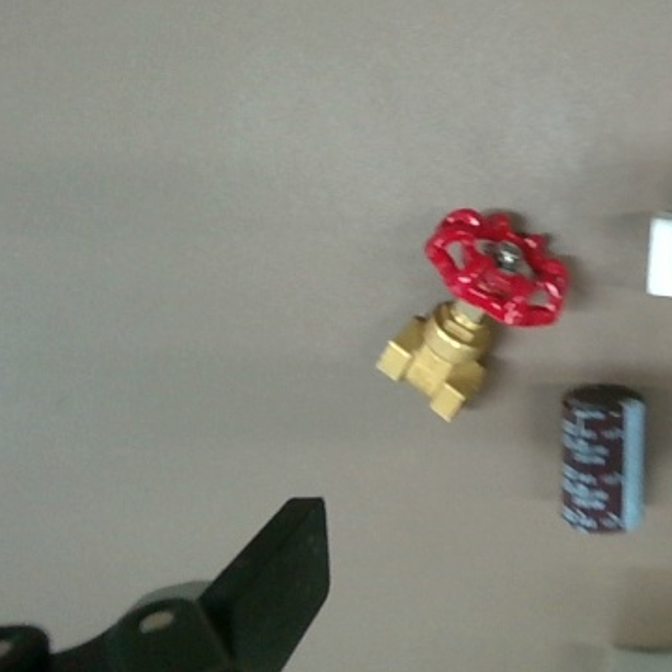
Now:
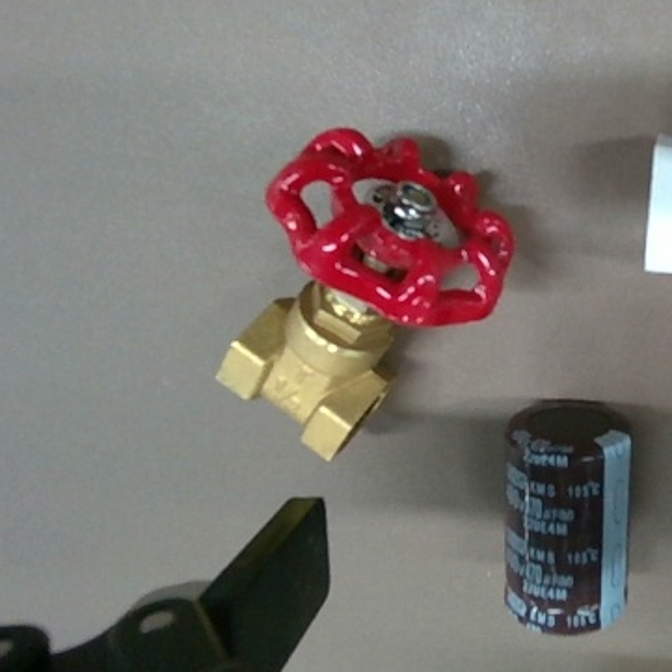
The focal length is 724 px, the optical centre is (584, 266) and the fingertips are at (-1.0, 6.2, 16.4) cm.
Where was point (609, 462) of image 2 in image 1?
[630, 419]
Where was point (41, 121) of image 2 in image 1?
[257, 201]
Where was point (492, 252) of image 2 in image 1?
[555, 283]
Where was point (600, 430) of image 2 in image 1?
[623, 397]
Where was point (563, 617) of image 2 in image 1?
[600, 520]
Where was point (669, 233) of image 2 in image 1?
[664, 271]
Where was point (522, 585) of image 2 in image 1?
[572, 499]
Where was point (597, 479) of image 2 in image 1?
[622, 428]
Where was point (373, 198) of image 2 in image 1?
[485, 251]
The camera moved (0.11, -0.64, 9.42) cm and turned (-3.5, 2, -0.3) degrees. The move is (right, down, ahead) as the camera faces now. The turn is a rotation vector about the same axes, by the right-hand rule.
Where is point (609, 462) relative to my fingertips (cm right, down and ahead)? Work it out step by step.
Same point in image 1: (630, 419)
Lens distortion: small
Without the rotation = (630, 419) rotated by (3.5, -2, 0.3) degrees = (604, 373)
Shift in y = 373 - 462 = -89 px
Pixels from centre = 373 - 266 = 107 px
Depth = (focal length * move down - pixels from centre * move ahead) / shift = (724 * (-0.64) - 107 * 9.42) / (-89) = (-463.36 - 1007.94) / (-89) = -1471.3 / (-89) = 16.5 cm
Right of the camera = (x - centre x) * depth / focal length = (609 - 584) * 16.5 / 724 = 0.6 cm
Down from the camera = (y - centre y) * depth / focal length = (462 - 266) * 16.5 / 724 = 4.5 cm
From the fingertips = (right, down, depth) - fingertips = (0.6, 4.5, 16.5) - (-1.0, 6.2, 16.4) = (1.6, -1.7, 0.1) cm
Between the fingers? maybe
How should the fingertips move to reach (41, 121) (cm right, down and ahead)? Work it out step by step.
Same point in image 1: (257, 201)
Lens distortion: small
Without the rotation = (257, 201) rotated by (3.5, -2, 0.3) degrees = (224, 153)
Shift in x = 224 - 41 = 183 px
Pixels from centre = 224 - 584 = -360 px
Depth = (focal length * move right - pixels from centre * move ahead) / shift = (724 * 0.11 - (-360) * 9.42) / 183 = (79.64 - (-3391.2)) / 183 = 3470.84 / 183 = 19.0 cm
Right of the camera ~ -14.4 cm
Down from the camera ~ -3.9 cm
From the fingertips = (right, down, depth) - fingertips = (-14.4, -3.9, 19.0) - (-1.0, 6.2, 16.4) = (-13.4, -10.1, 2.6) cm
Between the fingers? no
